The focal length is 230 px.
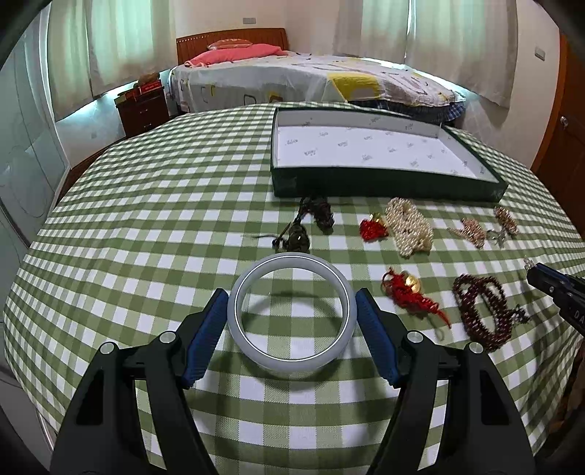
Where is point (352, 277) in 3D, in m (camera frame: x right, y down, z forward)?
(0.044, 0.031, 0.162)

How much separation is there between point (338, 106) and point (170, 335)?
581 mm

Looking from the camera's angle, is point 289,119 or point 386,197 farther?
point 289,119

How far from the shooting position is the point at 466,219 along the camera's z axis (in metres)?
0.207

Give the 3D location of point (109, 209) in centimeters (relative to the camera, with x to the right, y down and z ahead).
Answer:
(-24.1, -3.5, 22.3)

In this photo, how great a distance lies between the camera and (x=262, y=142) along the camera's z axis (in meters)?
0.319

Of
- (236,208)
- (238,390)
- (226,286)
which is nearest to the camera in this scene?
(238,390)

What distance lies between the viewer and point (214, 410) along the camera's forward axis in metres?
0.097

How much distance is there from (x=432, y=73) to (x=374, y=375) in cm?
195.3

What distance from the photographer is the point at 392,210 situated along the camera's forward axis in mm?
202

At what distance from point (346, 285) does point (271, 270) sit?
46 mm

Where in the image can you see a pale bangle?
[291, 312]

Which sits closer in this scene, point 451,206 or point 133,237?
point 133,237

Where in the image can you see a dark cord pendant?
(298, 234)

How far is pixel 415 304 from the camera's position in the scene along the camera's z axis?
135mm

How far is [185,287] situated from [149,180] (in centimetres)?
19.6

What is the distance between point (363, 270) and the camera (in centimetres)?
16.6

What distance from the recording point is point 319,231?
19.4 cm

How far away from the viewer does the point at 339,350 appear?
10.3 centimetres
